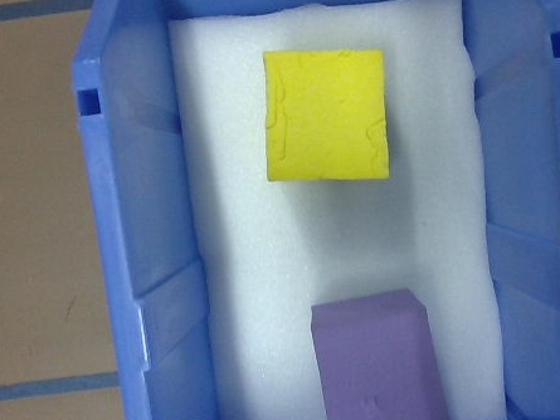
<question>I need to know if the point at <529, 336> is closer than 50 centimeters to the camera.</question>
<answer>Yes.</answer>
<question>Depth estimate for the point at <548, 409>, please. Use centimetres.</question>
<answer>About 27.1 centimeters.</answer>
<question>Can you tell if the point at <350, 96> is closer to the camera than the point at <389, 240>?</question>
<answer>Yes.</answer>
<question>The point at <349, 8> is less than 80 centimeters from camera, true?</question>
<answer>Yes.</answer>
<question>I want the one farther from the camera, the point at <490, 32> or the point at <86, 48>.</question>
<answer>The point at <490, 32>.</answer>
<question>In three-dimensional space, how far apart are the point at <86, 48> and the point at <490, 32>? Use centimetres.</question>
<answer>About 19.3 centimeters.</answer>
